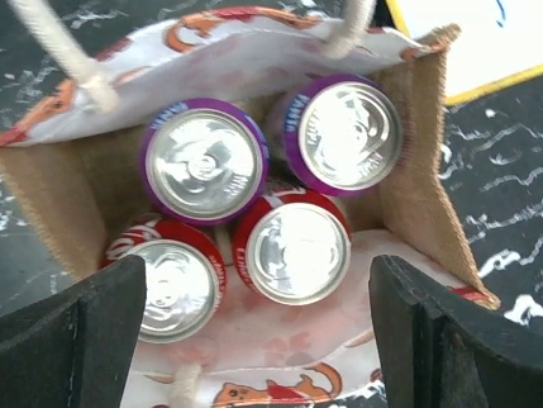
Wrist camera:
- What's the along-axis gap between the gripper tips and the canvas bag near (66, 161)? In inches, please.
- Approximately 4.5 in.
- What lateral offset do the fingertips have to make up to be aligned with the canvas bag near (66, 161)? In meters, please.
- 0.112 m to the left.
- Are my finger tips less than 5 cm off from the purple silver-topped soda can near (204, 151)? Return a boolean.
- False
